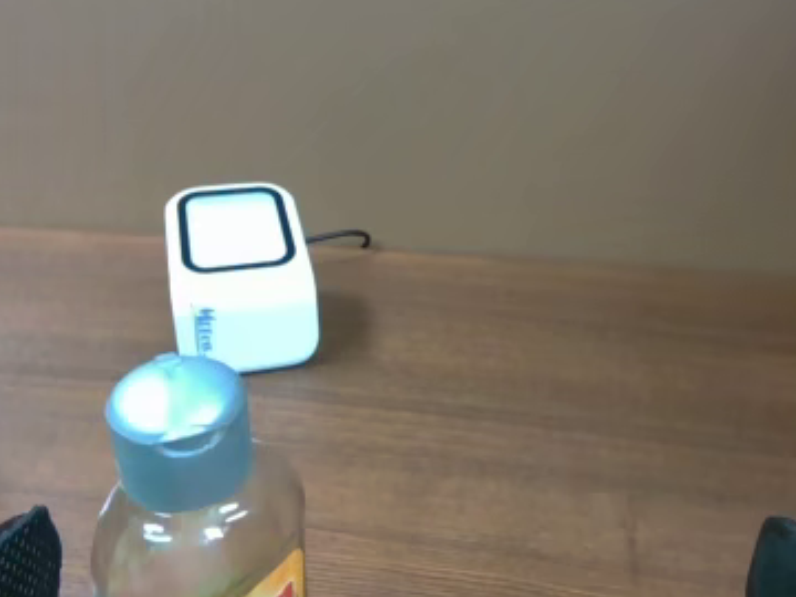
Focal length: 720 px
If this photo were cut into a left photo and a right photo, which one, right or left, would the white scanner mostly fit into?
Left
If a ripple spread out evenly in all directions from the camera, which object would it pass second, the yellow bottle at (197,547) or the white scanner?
The white scanner
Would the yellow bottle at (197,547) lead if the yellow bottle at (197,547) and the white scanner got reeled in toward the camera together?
Yes
